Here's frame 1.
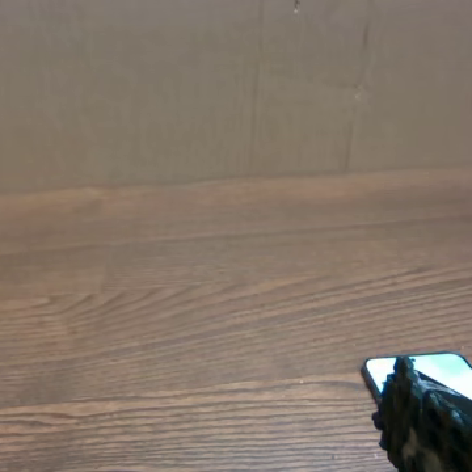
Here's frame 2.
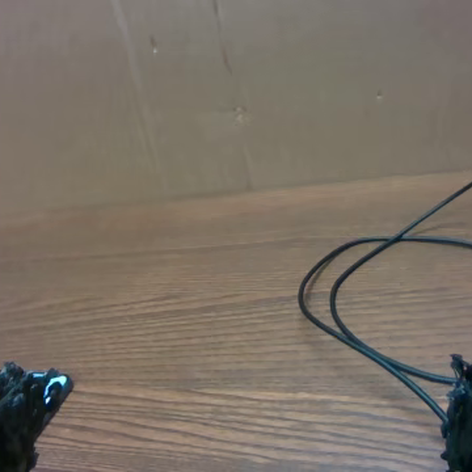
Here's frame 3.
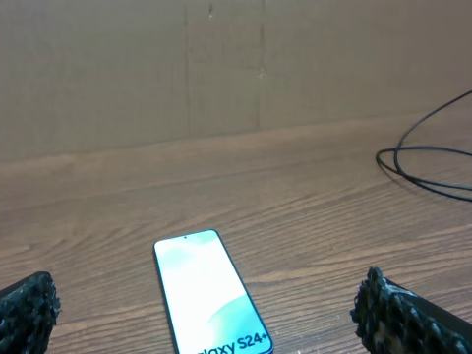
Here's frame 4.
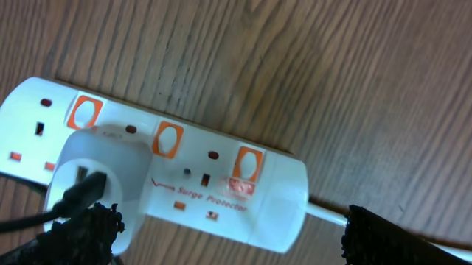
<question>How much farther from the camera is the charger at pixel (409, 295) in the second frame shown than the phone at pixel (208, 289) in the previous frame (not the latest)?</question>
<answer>8.0 centimetres</answer>
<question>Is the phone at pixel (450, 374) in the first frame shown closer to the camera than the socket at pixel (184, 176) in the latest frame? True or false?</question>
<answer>false</answer>
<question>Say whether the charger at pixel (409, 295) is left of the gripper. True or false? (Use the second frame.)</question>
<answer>false</answer>
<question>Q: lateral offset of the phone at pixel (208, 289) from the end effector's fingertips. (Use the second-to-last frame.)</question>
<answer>0.4 centimetres left</answer>
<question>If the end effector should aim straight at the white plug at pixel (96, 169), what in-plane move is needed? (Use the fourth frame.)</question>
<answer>6.8 centimetres left; 0.5 centimetres up</answer>
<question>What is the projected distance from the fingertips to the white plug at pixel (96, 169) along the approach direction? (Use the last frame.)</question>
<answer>2.6 centimetres</answer>
